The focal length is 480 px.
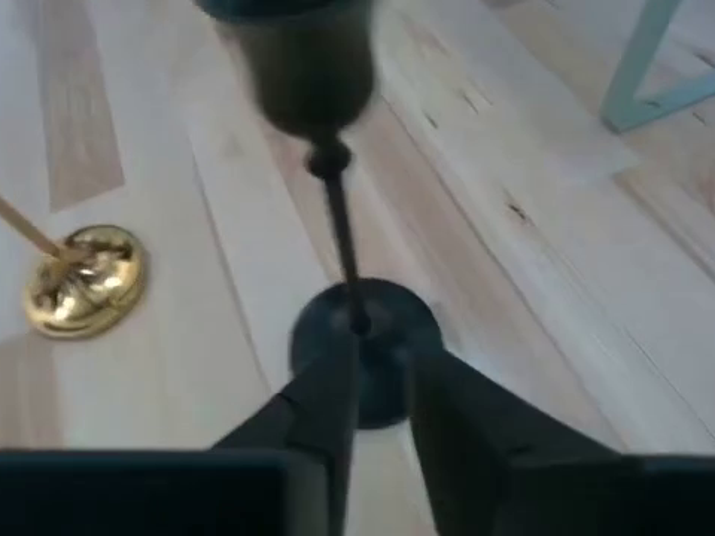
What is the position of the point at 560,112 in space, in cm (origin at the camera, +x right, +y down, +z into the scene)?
(11.5, -8.8, 27.9)

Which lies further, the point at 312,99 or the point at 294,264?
the point at 294,264

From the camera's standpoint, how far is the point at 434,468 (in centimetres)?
8.1

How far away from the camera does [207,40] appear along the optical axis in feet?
1.13

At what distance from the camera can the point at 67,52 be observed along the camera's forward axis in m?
0.35

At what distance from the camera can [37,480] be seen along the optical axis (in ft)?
0.11

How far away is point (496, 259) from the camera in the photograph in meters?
0.23

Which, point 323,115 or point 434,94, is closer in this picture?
point 323,115

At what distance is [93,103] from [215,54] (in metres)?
0.09

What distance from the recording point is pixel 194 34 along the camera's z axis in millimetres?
350

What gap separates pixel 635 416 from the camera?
0.19 meters

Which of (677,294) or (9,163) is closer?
(677,294)

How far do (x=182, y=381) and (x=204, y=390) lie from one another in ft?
0.04

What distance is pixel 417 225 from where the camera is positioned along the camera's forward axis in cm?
24.8

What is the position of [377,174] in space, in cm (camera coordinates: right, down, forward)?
(1.1, -5.1, 26.7)

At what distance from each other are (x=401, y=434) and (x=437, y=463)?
4.85 inches

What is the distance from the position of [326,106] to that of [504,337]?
15.7cm

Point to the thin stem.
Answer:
[343, 244]
